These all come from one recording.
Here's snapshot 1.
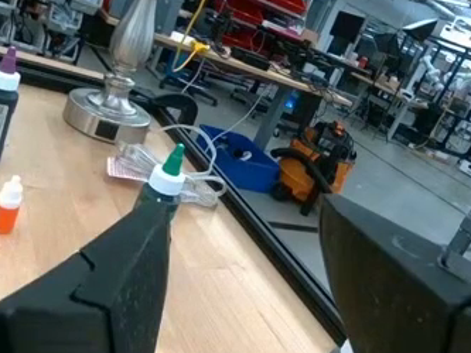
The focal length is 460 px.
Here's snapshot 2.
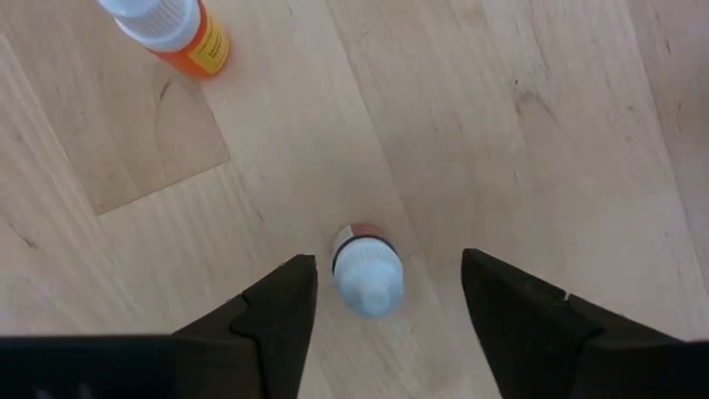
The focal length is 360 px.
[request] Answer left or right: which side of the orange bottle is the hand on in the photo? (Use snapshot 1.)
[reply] Right.
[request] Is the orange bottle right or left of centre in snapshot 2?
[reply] Left.
